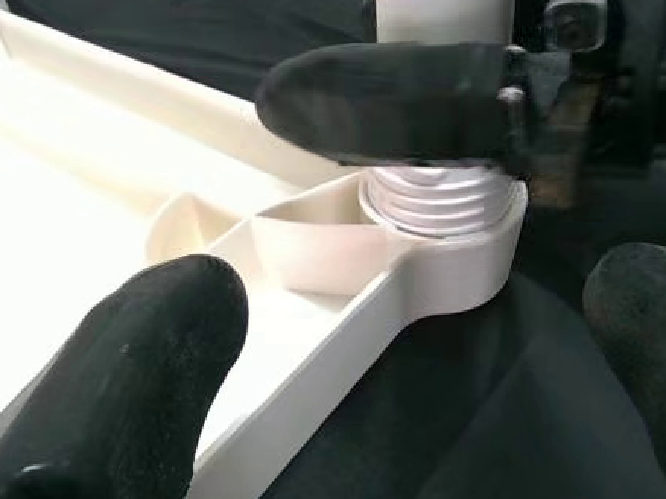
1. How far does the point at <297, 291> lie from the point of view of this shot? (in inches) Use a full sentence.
The point at <297, 291> lies at roughly 7.7 inches from the camera.
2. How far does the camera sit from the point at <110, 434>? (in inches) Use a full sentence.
From the viewpoint of this photo, the point at <110, 434> is 2.4 inches away.
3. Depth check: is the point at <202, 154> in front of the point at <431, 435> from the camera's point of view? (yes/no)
No.
